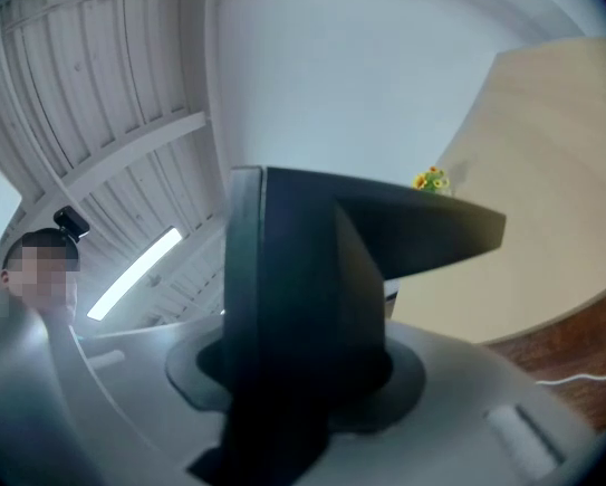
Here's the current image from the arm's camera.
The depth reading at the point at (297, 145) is one hundred sixteen centimetres.
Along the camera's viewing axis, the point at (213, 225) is two hundred forty-one centimetres out.
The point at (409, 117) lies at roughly sixty-nine centimetres from the camera.
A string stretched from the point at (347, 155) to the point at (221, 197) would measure one hundred seventy-five centimetres.
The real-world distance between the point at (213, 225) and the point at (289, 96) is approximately two hundred twelve centimetres.
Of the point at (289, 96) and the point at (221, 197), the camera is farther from the point at (221, 197).
